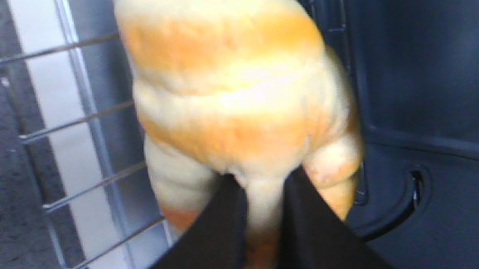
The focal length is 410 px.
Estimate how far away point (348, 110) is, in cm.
11.8
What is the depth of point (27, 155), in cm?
18.0
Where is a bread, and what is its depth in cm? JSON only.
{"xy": [244, 95], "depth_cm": 9.4}
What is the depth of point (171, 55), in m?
0.094
